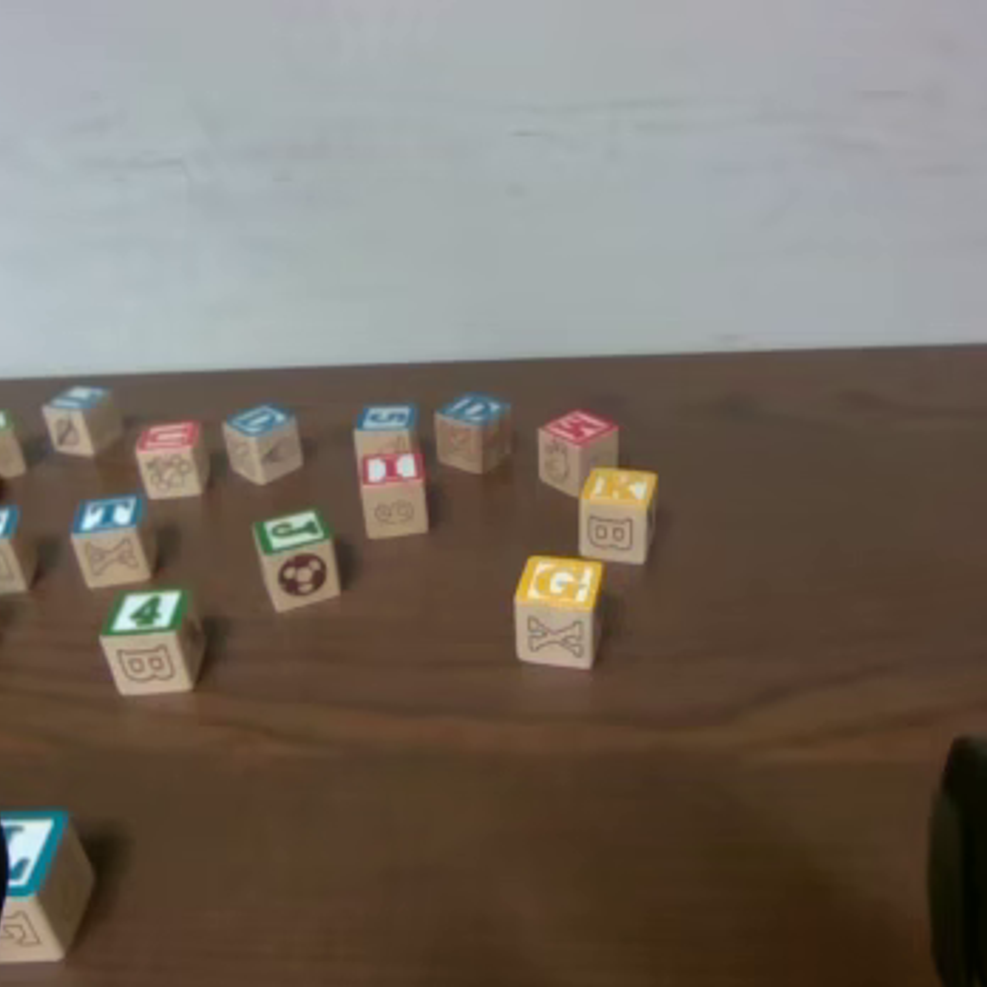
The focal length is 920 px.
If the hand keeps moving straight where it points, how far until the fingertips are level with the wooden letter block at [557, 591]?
23 centimeters

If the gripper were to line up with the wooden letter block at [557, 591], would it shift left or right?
Right

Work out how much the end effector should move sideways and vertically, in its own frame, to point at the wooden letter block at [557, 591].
Right by 4 centimeters / down by 10 centimeters

